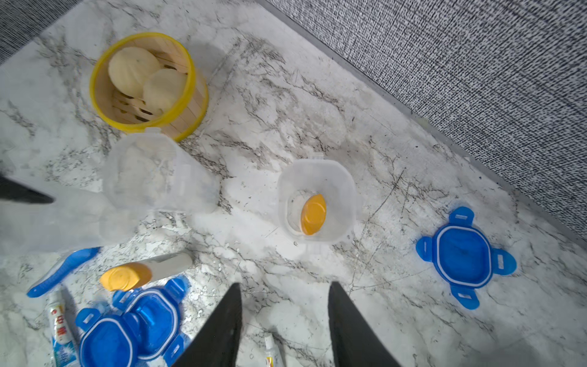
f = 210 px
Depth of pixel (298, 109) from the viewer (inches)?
14.6
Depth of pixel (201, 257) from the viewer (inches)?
12.6
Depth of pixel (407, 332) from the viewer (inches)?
11.4
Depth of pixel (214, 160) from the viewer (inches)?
13.9
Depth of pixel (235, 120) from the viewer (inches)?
14.6
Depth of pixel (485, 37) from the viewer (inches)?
9.8
